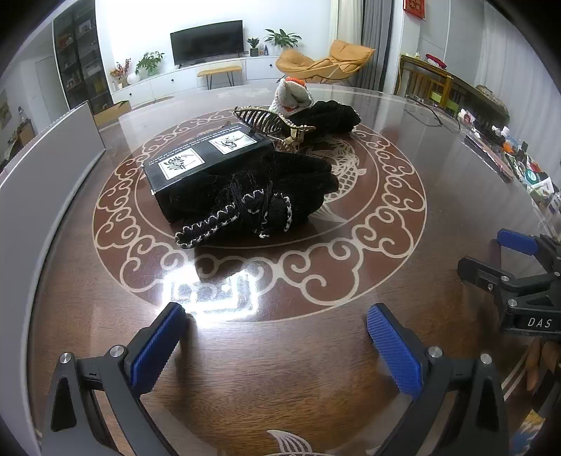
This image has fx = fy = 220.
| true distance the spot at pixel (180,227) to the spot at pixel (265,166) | 7.8 cm |
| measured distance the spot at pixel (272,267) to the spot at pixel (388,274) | 7.5 cm |
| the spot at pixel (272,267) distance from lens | 13.2 cm |
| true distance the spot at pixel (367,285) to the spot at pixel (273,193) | 7.9 cm |
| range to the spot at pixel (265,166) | 12.5 cm |
